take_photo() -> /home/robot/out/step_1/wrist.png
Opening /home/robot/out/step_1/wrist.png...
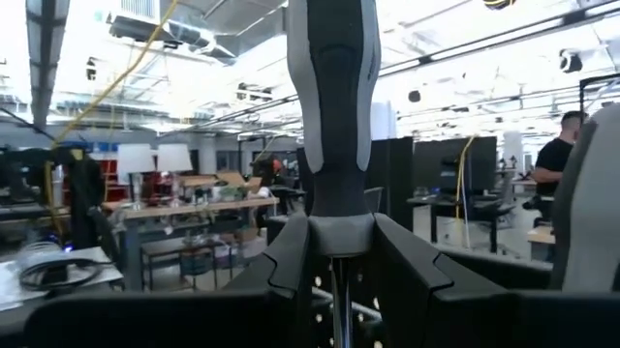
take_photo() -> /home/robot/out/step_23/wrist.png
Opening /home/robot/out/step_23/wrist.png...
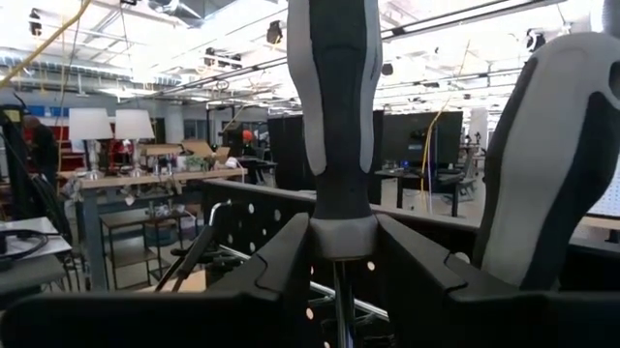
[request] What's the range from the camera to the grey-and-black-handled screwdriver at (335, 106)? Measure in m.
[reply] Approximately 0.10 m.
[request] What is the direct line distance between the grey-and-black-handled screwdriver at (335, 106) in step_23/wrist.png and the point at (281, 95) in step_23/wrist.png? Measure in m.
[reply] About 4.97 m, straight-line.
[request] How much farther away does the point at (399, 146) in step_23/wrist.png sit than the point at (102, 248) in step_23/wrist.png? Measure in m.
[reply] Just about 0.65 m.
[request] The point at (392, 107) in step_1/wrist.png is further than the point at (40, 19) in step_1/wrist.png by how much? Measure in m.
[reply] Looks like 2.38 m.
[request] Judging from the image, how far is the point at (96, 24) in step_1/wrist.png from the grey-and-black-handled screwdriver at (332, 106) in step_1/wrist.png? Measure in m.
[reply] I get 3.99 m.
